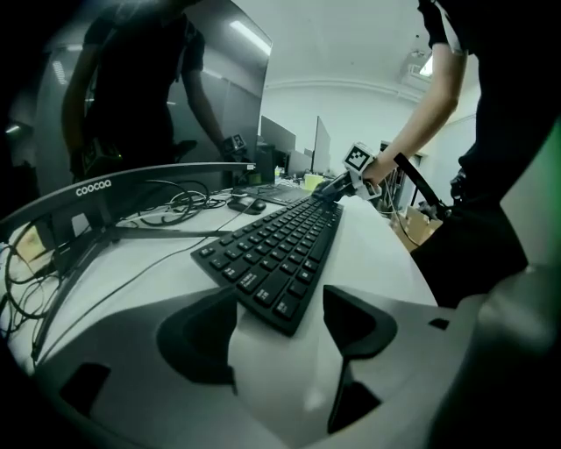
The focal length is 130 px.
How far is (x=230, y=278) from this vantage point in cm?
11.0

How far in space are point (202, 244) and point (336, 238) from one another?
9.44 inches

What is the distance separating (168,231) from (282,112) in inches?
143.02

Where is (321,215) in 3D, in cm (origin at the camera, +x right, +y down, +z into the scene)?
(9.4, -2.0, 30.5)

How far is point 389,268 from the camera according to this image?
17.5 cm

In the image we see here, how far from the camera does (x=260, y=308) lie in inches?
3.70

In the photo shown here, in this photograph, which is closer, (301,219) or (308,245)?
(308,245)

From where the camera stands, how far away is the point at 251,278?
11.5 centimetres

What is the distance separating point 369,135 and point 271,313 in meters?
3.341

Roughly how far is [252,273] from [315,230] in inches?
5.50

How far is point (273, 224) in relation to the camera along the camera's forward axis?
0.715ft

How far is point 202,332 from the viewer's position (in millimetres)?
43

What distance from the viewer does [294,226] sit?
0.725ft

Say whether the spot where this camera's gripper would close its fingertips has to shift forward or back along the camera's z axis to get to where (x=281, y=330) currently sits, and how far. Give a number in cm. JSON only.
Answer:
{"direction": "back", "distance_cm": 2.6}

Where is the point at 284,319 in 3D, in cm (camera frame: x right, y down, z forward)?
(0.2, 7.4, 8.9)

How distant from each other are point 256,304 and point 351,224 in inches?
12.83

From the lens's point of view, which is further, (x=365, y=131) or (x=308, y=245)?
(x=365, y=131)

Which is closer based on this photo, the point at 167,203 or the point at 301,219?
the point at 301,219

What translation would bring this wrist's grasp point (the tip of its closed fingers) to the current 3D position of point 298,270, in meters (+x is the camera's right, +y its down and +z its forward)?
(0.010, -0.002, 0.029)

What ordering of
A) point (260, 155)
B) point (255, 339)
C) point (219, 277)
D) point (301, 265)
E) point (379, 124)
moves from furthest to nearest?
1. point (379, 124)
2. point (260, 155)
3. point (301, 265)
4. point (219, 277)
5. point (255, 339)

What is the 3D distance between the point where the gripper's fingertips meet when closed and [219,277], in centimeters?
6.5

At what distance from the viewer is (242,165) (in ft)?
0.913

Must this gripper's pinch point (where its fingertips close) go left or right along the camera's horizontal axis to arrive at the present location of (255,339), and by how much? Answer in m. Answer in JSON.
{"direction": "left", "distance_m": 0.028}

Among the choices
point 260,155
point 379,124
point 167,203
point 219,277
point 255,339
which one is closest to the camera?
point 255,339

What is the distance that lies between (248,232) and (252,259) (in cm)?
5.7

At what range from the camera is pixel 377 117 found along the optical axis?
6.373 ft

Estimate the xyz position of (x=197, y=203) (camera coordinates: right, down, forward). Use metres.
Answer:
(-0.237, -0.056, 0.335)
